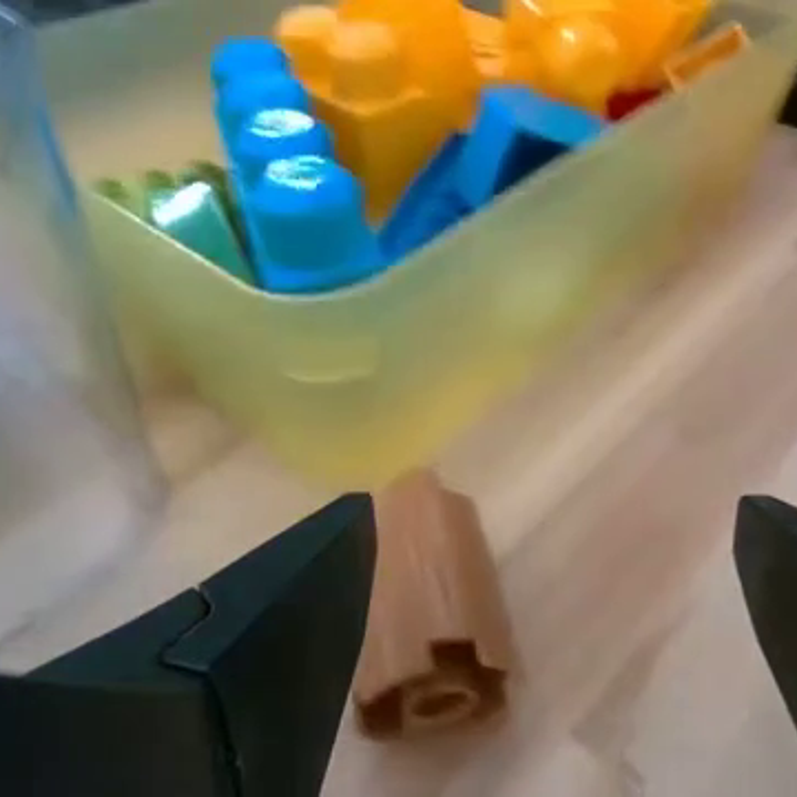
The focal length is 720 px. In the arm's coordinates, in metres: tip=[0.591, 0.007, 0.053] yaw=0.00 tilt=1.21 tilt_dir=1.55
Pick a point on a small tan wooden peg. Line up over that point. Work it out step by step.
Small tan wooden peg: at (432, 609)
Spot straight below the gripper: (539, 699)
Gap right in the image ≈ -0.021 m
Gap up in the image ≈ 0.002 m
Image right, in the arm's axes = (cos(yaw), sin(yaw)) = (cos(0.00), sin(0.00)) = (1.000, 0.000)
Image up, in the arm's axes = (-sin(yaw), cos(yaw)) = (0.000, 1.000)
Move = gap right × image right + gap up × image up = -0.021 × (1.000, 0.000) + 0.002 × (0.000, 1.000) = (-0.021, 0.002) m
Target = tip + move = (0.591, 0.007) + (-0.021, 0.002) = (0.570, 0.009) m
Distance to move = √((-0.021)² + 0.002²) = 0.021 m
Already lined up (within 0.02 m)? 0.021 ≥ 0.02, so no
